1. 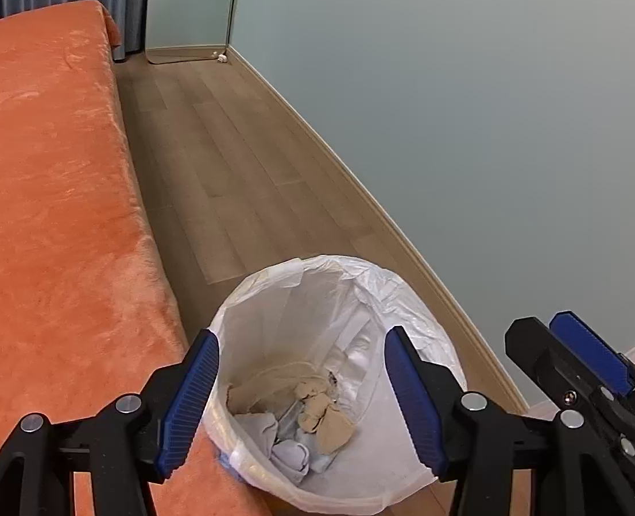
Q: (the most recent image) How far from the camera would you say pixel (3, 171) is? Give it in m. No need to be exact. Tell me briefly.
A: Its depth is about 0.34 metres.
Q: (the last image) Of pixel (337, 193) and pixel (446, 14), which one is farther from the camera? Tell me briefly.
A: Looks like pixel (337, 193).
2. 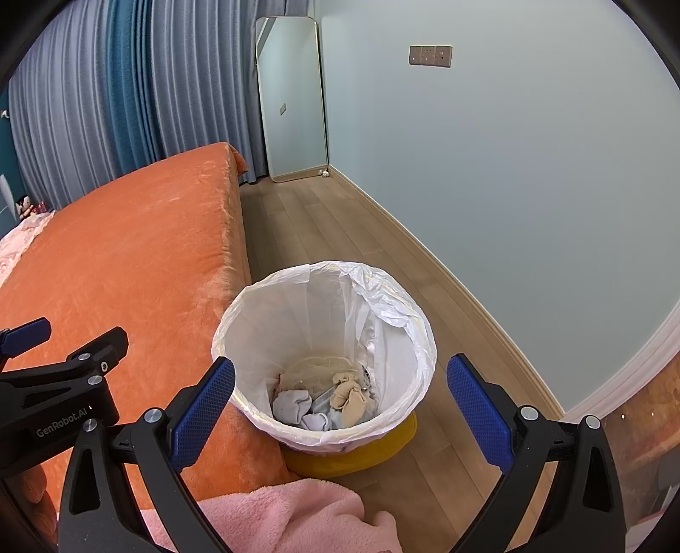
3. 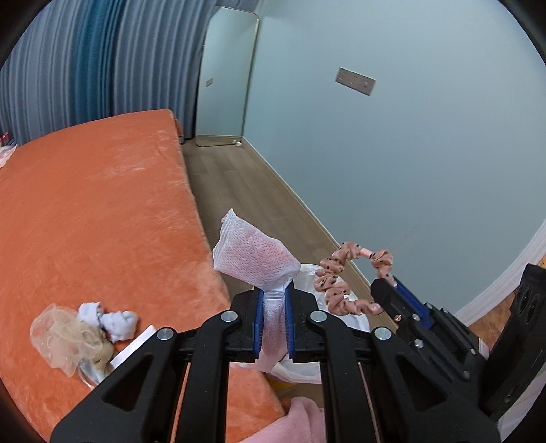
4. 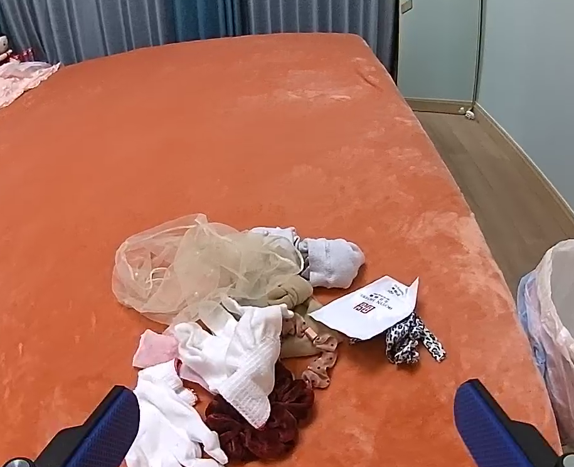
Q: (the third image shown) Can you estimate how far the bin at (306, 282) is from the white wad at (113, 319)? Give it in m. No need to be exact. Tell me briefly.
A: Best guess: 0.41 metres.
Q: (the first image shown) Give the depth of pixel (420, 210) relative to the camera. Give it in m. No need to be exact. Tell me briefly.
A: 1.06 metres or so.
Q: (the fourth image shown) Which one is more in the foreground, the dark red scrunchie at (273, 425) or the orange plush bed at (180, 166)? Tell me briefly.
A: It's the dark red scrunchie.
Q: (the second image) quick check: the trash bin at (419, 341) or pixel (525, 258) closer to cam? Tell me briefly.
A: Going with the trash bin at (419, 341).
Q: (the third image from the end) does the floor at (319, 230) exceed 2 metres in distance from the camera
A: No.
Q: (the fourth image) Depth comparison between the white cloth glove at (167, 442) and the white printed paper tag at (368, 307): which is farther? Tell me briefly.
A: It's the white printed paper tag.
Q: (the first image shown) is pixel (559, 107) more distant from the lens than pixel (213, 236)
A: No.
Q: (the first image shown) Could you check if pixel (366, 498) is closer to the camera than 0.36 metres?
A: Yes.
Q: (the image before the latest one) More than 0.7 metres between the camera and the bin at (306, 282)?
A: No.
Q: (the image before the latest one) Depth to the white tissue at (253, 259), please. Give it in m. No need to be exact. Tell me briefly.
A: The camera is 0.10 metres from the white tissue at (253, 259).
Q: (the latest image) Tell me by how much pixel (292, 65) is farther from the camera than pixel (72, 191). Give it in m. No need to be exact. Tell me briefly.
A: By about 0.46 metres.
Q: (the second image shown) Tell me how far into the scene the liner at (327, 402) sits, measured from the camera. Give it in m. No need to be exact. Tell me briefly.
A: It's about 0.42 metres away.
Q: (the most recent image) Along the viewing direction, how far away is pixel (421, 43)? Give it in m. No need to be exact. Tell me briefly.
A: Roughly 1.90 metres.
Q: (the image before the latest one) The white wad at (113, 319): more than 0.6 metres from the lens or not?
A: No.
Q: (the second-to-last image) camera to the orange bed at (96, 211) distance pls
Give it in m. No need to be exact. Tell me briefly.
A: Somewhere near 0.44 metres.
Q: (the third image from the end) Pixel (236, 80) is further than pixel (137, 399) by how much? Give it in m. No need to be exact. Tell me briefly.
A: I'd say 1.11 metres.
